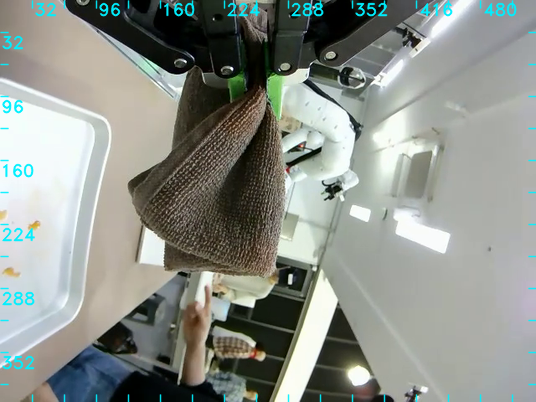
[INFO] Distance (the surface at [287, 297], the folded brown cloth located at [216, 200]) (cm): 638
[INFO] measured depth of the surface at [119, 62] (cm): 45
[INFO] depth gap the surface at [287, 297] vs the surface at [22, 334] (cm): 580
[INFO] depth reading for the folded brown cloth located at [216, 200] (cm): 12
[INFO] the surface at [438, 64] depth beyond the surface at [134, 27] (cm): 289
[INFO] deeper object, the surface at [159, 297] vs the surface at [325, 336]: surface at [325, 336]
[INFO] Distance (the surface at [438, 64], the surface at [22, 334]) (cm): 395
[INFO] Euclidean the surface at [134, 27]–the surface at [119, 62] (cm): 46
